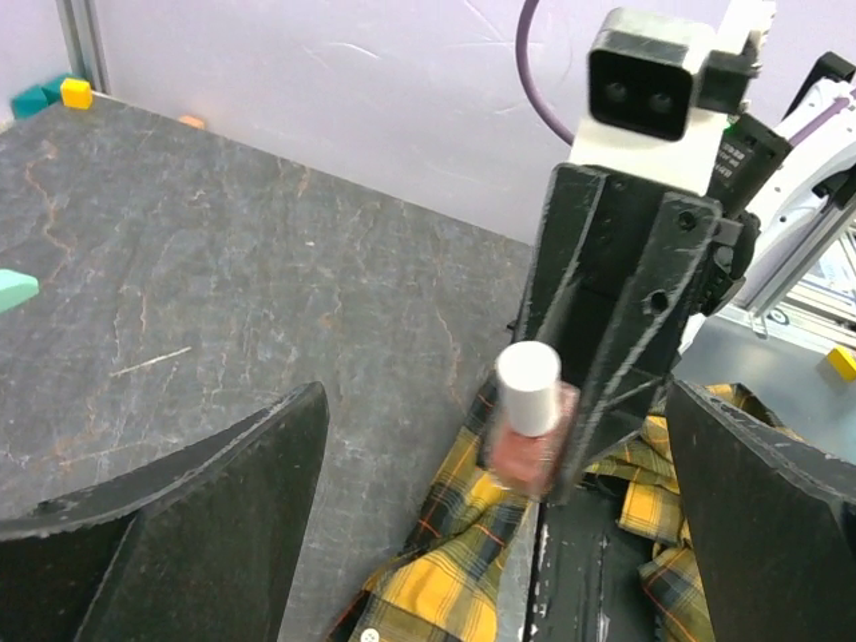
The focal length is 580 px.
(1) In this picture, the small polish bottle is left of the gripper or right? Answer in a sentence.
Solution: To reach the small polish bottle, the hand has to go right.
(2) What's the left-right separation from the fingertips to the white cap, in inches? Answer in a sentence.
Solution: Measured left/right from the fingertips, the white cap sits 0.3 inches to the right.
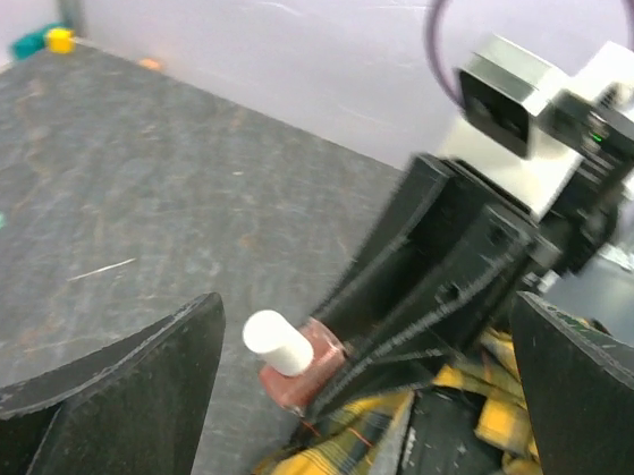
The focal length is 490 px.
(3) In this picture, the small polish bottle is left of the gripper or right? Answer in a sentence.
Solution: To reach the small polish bottle, the hand has to go left.
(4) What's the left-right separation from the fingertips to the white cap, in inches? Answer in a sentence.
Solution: Measured left/right from the fingertips, the white cap sits 1.3 inches to the left.
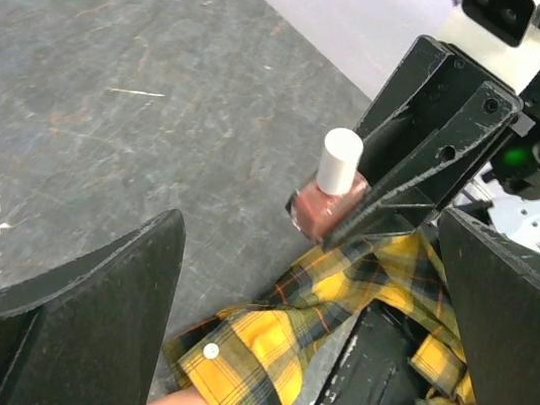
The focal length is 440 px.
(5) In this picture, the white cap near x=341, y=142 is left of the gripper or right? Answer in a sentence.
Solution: To reach the white cap near x=341, y=142, the hand has to go right.
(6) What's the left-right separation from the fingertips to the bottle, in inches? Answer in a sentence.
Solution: Measured left/right from the fingertips, the bottle sits 0.3 inches to the right.
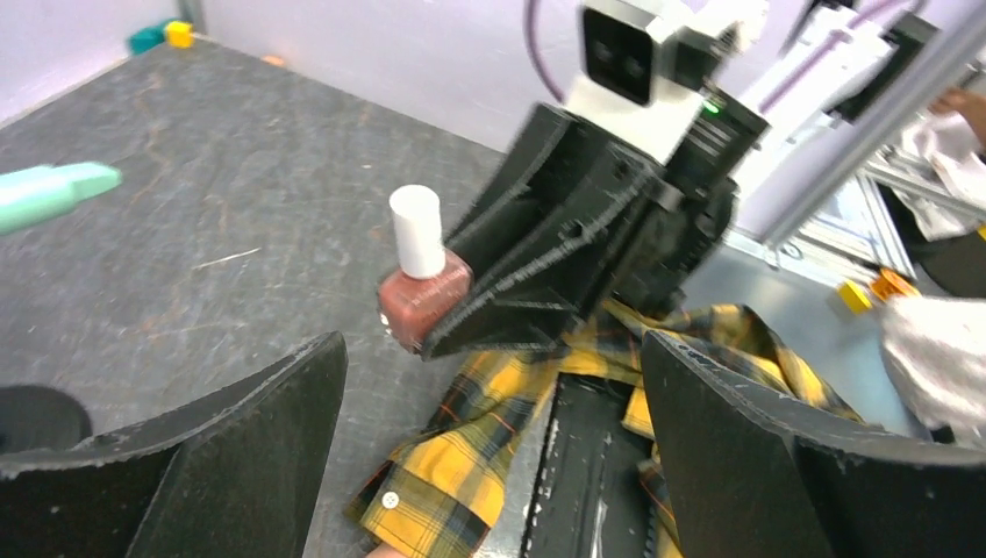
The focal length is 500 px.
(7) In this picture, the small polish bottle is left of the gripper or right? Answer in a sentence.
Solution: To reach the small polish bottle, the hand has to go left.
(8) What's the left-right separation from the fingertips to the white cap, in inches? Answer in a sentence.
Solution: Measured left/right from the fingertips, the white cap sits 1.0 inches to the left.
